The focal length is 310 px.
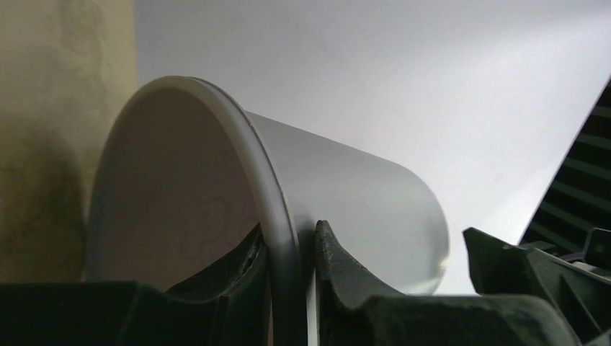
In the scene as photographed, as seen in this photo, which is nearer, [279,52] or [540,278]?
[540,278]

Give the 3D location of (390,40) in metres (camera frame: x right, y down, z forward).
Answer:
(0.133, -0.225, 0.510)

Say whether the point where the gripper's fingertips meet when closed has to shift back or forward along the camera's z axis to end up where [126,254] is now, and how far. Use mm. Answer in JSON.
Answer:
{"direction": "forward", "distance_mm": 84}

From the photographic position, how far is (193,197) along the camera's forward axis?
7.96 inches

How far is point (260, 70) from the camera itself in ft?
1.572

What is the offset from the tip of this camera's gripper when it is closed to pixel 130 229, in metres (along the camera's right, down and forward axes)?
(-0.128, 0.016, 0.083)

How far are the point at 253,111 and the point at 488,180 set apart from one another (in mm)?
538

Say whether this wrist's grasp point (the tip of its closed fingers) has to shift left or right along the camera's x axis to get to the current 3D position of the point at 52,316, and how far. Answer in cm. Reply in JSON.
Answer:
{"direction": "left", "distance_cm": 1.8}

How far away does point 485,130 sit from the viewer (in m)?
0.638

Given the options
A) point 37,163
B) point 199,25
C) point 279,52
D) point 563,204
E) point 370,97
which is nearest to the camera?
point 37,163

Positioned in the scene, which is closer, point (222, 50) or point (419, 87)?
point (222, 50)

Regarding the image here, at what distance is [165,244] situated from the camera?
0.708ft

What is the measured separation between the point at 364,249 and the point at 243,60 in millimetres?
401

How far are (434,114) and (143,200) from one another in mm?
524

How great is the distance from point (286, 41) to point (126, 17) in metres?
0.218

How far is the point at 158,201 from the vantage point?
0.218m

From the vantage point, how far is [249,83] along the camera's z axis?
48.2 centimetres

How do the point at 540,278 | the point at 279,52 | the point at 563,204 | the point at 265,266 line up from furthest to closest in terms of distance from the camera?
the point at 563,204 → the point at 279,52 → the point at 540,278 → the point at 265,266

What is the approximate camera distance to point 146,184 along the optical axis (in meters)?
0.221

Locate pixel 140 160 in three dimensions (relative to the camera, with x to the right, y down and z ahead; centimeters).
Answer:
(-11.9, -1.1, 21.7)

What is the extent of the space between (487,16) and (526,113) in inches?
9.42

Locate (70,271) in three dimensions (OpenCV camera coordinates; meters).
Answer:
(-0.185, 0.073, 0.237)

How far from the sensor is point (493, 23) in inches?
21.61

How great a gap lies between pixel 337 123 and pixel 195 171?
0.376m

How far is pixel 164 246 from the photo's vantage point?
21.5 centimetres

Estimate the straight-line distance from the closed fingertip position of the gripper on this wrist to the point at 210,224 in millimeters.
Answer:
73

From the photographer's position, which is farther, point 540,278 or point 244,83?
point 244,83
